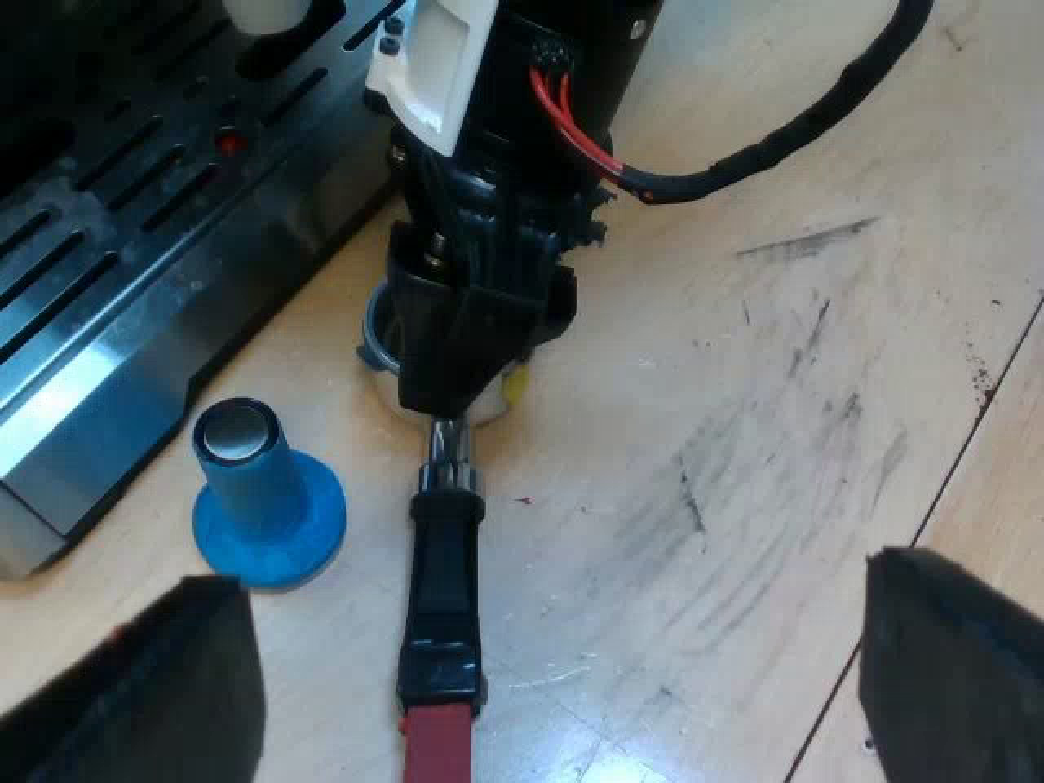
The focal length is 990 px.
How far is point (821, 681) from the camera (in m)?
0.334
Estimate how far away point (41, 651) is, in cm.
32.2
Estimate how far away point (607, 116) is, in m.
0.270
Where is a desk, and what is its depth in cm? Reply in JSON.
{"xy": [783, 327], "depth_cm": 40.4}
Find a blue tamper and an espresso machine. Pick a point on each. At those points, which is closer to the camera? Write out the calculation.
Blue tamper: pixel (263, 490), depth ≈ 29.8 cm
Espresso machine: pixel (129, 243), depth ≈ 33.4 cm
Compare the depths: 29.8 < 33.4
Closer to the camera: blue tamper
